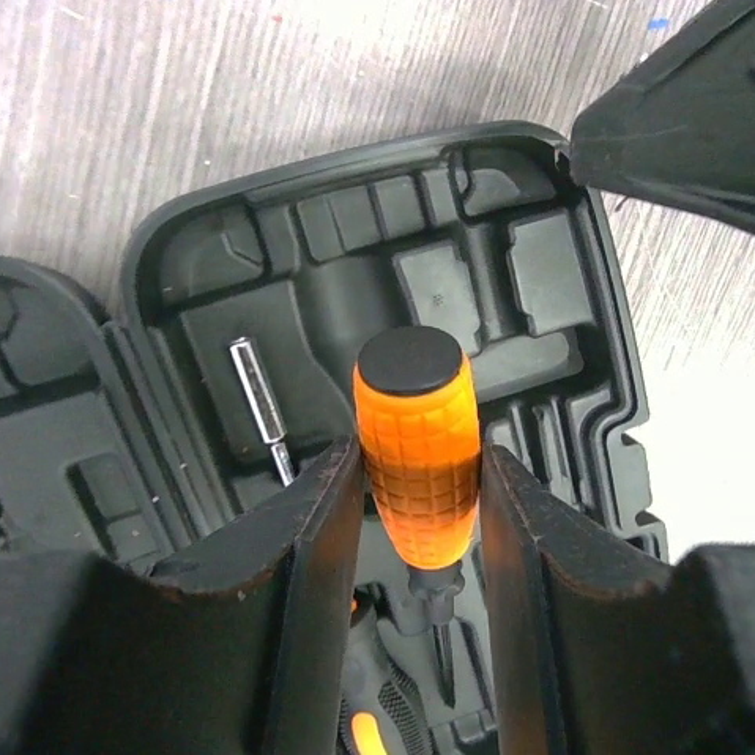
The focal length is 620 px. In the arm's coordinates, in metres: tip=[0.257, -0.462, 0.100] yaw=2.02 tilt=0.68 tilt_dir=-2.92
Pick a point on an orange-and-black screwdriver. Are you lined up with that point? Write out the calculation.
Orange-and-black screwdriver: at (415, 396)
Spot straight below the gripper: (418, 449)
Offset right in the image ~ -0.006 m
Offset up in the image ~ 0.020 m
Image right, in the arm's axes = (cos(yaw), sin(yaw)) = (cos(2.02), sin(2.02)) = (-0.434, 0.901)
Image up, in the arm's axes = (-sin(yaw), cos(yaw)) = (-0.901, -0.434)
Move = offset right * image right + offset up * image up = -0.006 * (-0.434, 0.901) + 0.020 * (-0.901, -0.434) = (-0.015, -0.014) m
Goal = tip + move = (0.257, -0.462) + (-0.015, -0.014) = (0.242, -0.476) m
Length of the move = sqrt((-0.015)**2 + (-0.014)**2) = 0.021 m
Lined up (within 0.02 m)? 0.021 >= 0.02, so no
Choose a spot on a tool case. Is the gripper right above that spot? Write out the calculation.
Tool case: at (85, 431)
Spot straight below the gripper: (418, 449)
Offset right in the image ~ -0.092 m
Offset up in the image ~ -0.008 m (measured parallel to the ground, though from here the point appears above the landing spot)
Image right, in the arm's axes = (cos(yaw), sin(yaw)) = (cos(2.02), sin(2.02)) = (-0.434, 0.901)
Image up, in the arm's axes = (-sin(yaw), cos(yaw)) = (-0.901, -0.434)
Move = offset right * image right + offset up * image up = -0.092 * (-0.434, 0.901) + (-0.008) * (-0.901, -0.434) = (0.047, -0.079) m
Goal = tip + move = (0.257, -0.462) + (0.047, -0.079) = (0.304, -0.541) m
Length of the move = sqrt(0.047**2 + (-0.079)**2) = 0.092 m
Lined up (within 0.02 m)? 0.092 >= 0.02, so no
